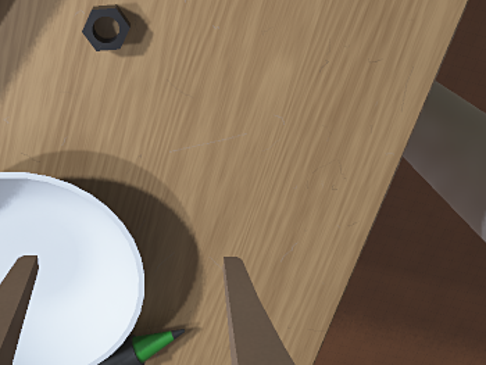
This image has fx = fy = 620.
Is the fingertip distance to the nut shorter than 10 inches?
yes
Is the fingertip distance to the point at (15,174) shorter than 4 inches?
no
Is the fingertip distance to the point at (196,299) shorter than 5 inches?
no
